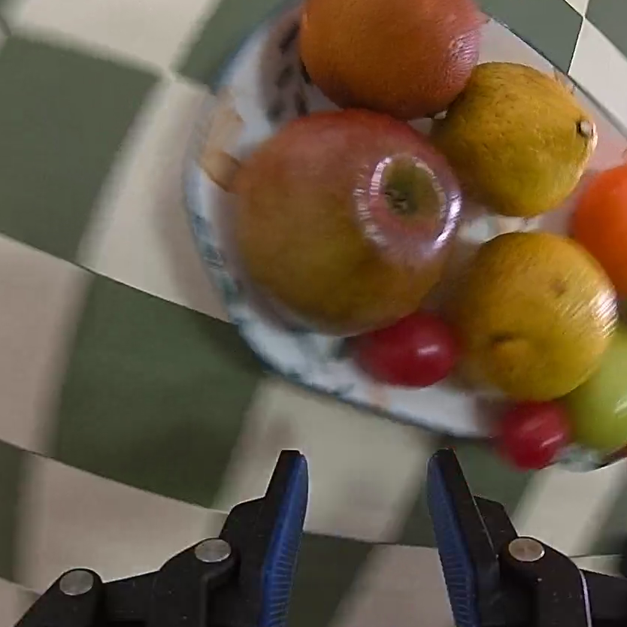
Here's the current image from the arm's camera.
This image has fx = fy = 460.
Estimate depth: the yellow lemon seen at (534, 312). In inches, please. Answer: 5.8in.
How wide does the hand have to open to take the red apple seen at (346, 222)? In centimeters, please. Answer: 6.6cm.
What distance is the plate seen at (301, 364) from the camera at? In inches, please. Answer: 6.2in.
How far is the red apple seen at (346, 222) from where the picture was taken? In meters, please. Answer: 0.112m.
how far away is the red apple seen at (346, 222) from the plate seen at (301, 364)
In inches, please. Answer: 2.4in.
